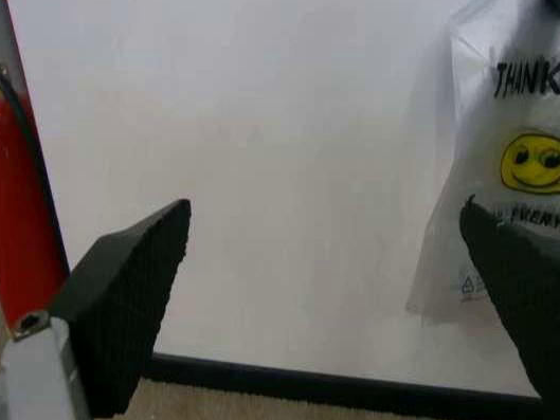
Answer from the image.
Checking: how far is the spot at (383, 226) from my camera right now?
About 52.4cm.
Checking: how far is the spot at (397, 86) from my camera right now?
About 46.7cm.
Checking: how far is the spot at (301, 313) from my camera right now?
About 59.5cm.
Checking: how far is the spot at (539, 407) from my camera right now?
About 55.2cm.
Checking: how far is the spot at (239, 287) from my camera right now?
About 60.5cm.
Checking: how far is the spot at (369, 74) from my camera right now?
About 47.0cm.
